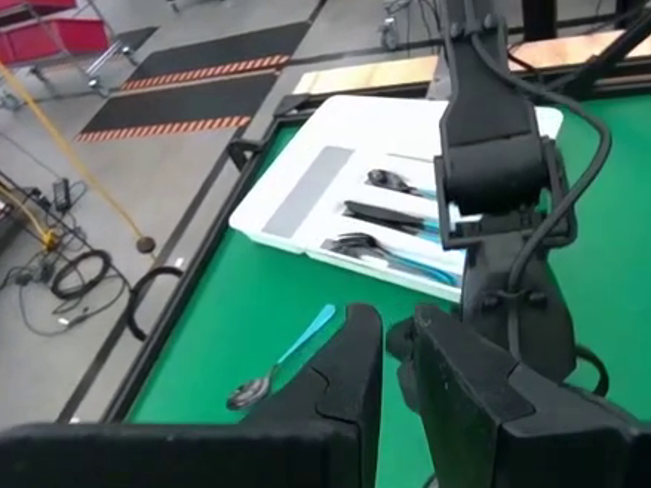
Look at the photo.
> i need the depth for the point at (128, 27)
4.54 m
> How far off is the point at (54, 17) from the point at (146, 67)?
0.66 m
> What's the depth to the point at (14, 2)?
3.22 m
